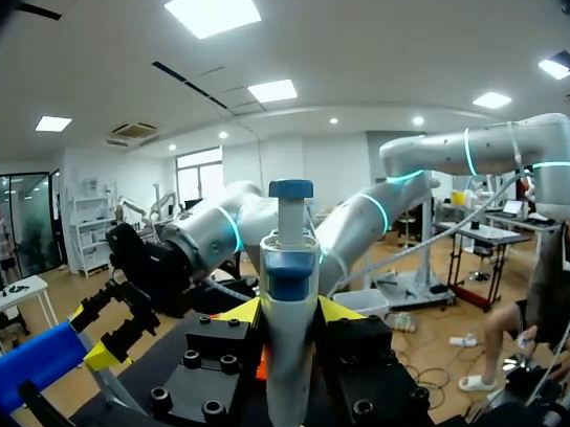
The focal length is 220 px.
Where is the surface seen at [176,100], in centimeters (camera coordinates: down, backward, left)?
(-160.5, -260.1, 154.3)

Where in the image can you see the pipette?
[287, 300]

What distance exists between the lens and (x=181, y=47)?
1470mm

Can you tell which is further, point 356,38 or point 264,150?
point 264,150

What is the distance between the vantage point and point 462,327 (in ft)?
4.13

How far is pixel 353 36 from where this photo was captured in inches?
60.72

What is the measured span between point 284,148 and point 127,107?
143.91 inches

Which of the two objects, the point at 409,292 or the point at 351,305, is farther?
the point at 409,292

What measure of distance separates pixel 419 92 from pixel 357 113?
1.29 metres

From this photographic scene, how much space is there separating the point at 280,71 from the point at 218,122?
1843mm

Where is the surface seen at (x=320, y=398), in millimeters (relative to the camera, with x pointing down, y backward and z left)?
(394, -348, -74)

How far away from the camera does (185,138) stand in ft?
14.03

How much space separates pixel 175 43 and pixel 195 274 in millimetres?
2138

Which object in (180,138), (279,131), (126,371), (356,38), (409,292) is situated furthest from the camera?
(279,131)

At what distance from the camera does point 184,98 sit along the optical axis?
2605 mm

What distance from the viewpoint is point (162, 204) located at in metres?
3.03

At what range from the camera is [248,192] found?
0.38 m

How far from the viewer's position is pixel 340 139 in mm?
5037
